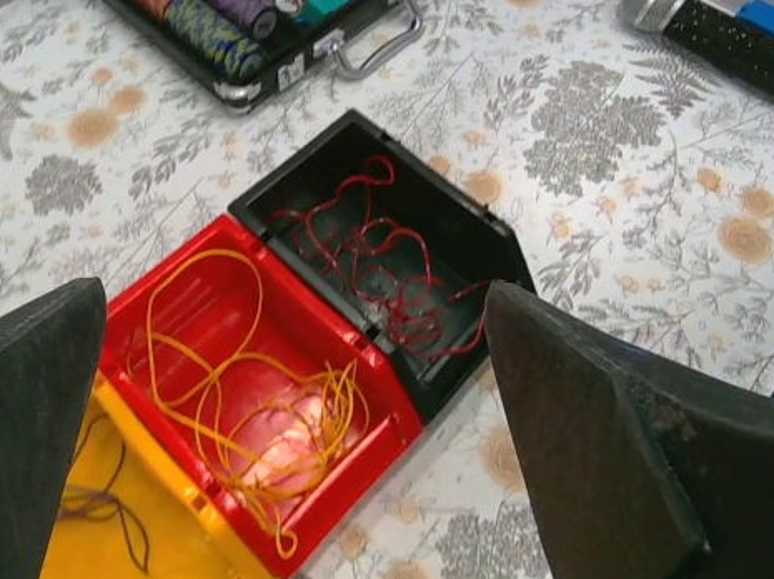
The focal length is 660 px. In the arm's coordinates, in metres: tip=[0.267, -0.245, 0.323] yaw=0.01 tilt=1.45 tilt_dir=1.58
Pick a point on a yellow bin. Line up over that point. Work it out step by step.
Yellow bin: pixel (175, 536)
Going straight down, the gripper lands at: (291, 508)
Error right in the image ≈ -0.069 m
Error up in the image ≈ -0.016 m
Image right, in the arm's axes = (cos(yaw), sin(yaw)) = (cos(0.01), sin(0.01)) = (1.000, 0.010)
Image up, in the arm's axes = (-sin(yaw), cos(yaw)) = (-0.010, 1.000)
Move = error right × image right + error up × image up = -0.069 × (1.000, 0.010) + (-0.016) × (-0.010, 1.000) = (-0.069, -0.017) m
Goal = tip + move = (0.267, -0.245) + (-0.069, -0.017) = (0.198, -0.262) m
Length of the move = √((-0.069)² + (-0.017)²) = 0.071 m
Lined up to begin with (within 0.02 m)? 0.071 ≥ 0.02, so no
